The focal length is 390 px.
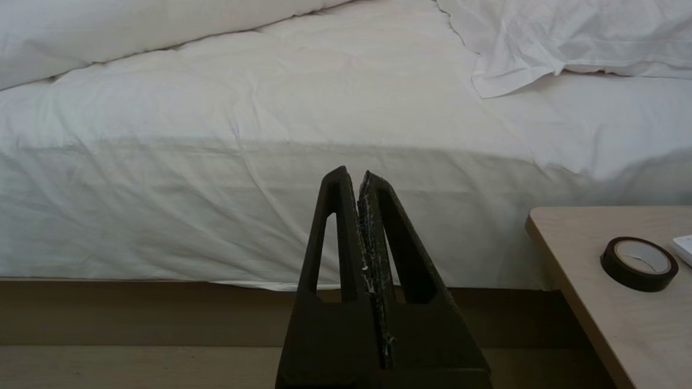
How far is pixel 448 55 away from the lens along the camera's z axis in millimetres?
639

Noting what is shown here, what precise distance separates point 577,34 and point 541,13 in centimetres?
5.3

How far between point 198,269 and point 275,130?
0.786 feet

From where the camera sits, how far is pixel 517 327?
80.2 cm

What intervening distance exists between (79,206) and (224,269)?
0.205m

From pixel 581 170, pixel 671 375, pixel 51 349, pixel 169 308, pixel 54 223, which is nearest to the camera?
pixel 671 375

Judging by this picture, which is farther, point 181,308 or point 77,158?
point 181,308

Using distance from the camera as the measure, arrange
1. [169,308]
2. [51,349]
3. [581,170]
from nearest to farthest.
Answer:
[581,170], [169,308], [51,349]

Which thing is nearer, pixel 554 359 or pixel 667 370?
pixel 667 370

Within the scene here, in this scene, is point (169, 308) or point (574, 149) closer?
point (574, 149)

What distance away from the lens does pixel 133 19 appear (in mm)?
604

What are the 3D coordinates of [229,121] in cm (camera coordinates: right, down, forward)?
(-14.4, -8.9, 48.1)

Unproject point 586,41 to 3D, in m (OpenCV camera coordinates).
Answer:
(0.306, -0.195, 0.517)

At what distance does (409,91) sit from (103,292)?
651 mm

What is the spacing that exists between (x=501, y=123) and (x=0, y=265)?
72.5 centimetres

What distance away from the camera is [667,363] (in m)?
0.313

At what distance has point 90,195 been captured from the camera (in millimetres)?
492

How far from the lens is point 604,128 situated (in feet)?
1.559

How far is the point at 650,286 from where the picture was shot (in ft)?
1.180

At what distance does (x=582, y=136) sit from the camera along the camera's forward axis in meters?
0.470

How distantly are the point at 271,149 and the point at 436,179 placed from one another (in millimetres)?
200

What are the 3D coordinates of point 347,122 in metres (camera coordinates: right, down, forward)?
(0.000, -0.088, 0.484)

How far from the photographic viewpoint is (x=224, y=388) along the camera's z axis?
2.521 feet
